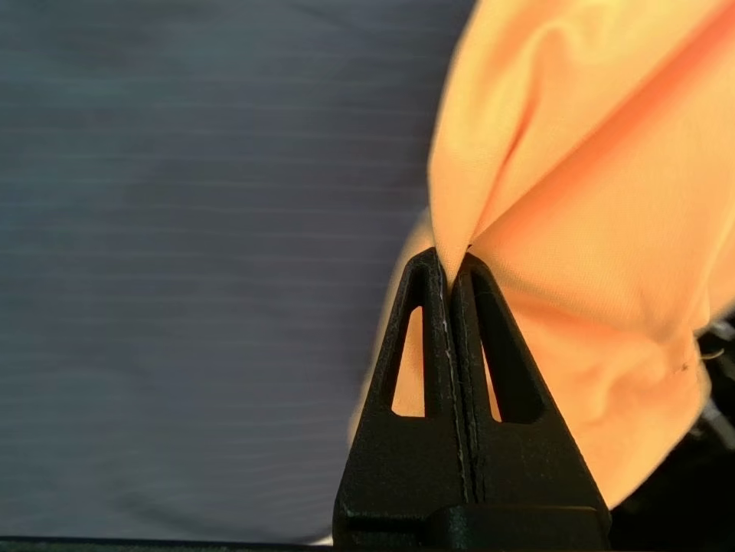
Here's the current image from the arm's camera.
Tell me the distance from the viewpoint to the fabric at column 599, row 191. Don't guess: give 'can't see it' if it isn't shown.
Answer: That's 13.6 centimeters.
